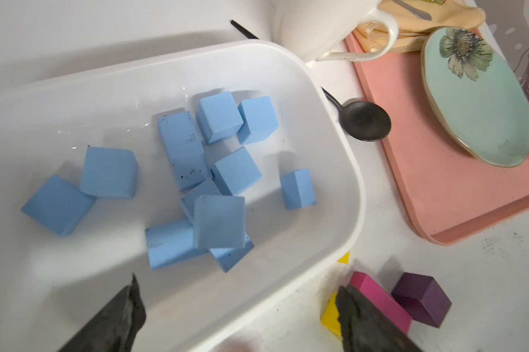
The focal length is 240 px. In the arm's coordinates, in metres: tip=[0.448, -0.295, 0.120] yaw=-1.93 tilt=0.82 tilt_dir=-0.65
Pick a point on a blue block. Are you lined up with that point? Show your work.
Blue block: at (58, 206)
Spot straight below the gripper: (199, 268)
Offset right in the image ≈ -0.102 m
Offset up in the image ≈ 0.042 m
Image right, in the arm's axes = (cos(yaw), sin(yaw)) = (cos(-1.93), sin(-1.93)) = (-0.352, -0.936)
Image up, in the arm's axes = (-sin(yaw), cos(yaw)) = (0.936, -0.352)
Move = offset right · image right + offset up · image up = -0.102 · (-0.352, -0.936) + 0.042 · (0.936, -0.352) = (0.075, 0.081) m
New position = tip + move = (0.448, -0.295) + (0.075, 0.081) = (0.523, -0.214) m
Length of the move = √(0.075² + 0.081²) = 0.110 m
Lined up (within 0.02 m)? 0.110 ≥ 0.02, so no
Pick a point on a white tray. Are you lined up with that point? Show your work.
White tray: at (27, 283)
Spot straight below the gripper: (199, 268)
Offset right in the image ≈ -0.114 m
Offset up in the image ≈ -0.004 m
Image right, in the arm's axes = (cos(yaw), sin(yaw)) = (cos(-1.93), sin(-1.93)) = (-0.352, -0.936)
Image up, in the arm's axes = (-sin(yaw), cos(yaw)) = (0.936, -0.352)
Move = offset right · image right + offset up · image up = -0.114 · (-0.352, -0.936) + (-0.004) · (0.936, -0.352) = (0.036, 0.108) m
New position = tip + move = (0.448, -0.295) + (0.036, 0.108) = (0.484, -0.187) m
Length of the move = √(0.036² + 0.108²) = 0.114 m
Lined up (within 0.02 m)? 0.114 ≥ 0.02, so no
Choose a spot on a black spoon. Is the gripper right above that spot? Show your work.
Black spoon: at (365, 121)
Spot straight below the gripper: (199, 268)
Offset right in the image ≈ 0.176 m
Offset up in the image ≈ 0.139 m
Image right, in the arm's axes = (cos(yaw), sin(yaw)) = (cos(-1.93), sin(-1.93)) = (-0.352, -0.936)
Image up, in the arm's axes = (-sin(yaw), cos(yaw)) = (0.936, -0.352)
Move = offset right · image right + offset up · image up = 0.176 · (-0.352, -0.936) + 0.139 · (0.936, -0.352) = (0.068, -0.214) m
New position = tip + move = (0.448, -0.295) + (0.068, -0.214) = (0.516, -0.509) m
Length of the move = √(0.068² + (-0.214)²) = 0.225 m
Lined up (within 0.02 m)? 0.225 ≥ 0.02, so no
